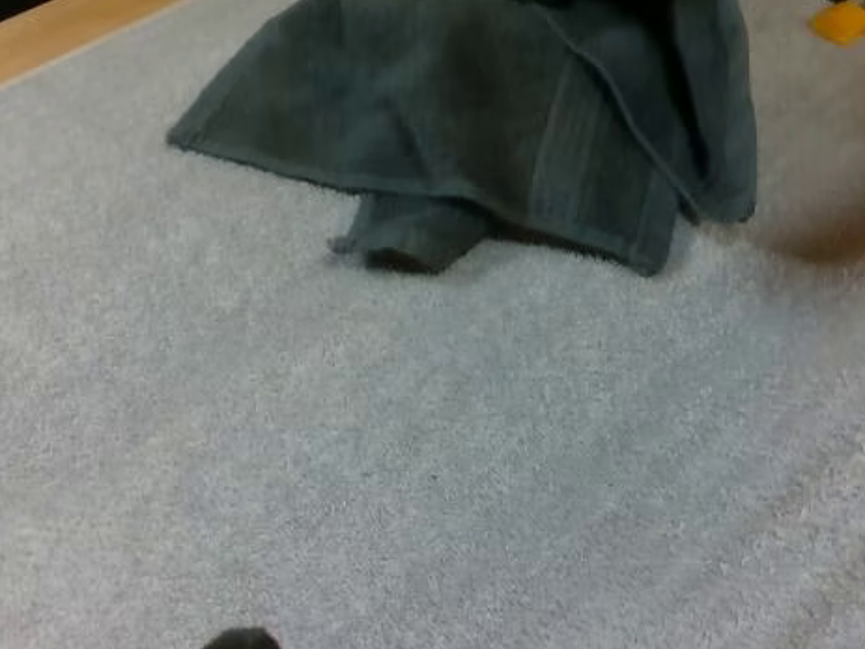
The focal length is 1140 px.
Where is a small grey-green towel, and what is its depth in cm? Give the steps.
Position in the image: (550, 92)
Endpoints: (187, 111), (751, 111)
Apparent size = 751 − 187 = 564 px
Physical size ≈ 28.0 cm
Distance from the camera = focal length × physical size ÷ apparent size = 1140 × 28.0 ÷ 564 = 56.6 cm
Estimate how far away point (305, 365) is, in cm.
48.1
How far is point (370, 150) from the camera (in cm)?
55.7
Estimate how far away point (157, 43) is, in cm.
62.2
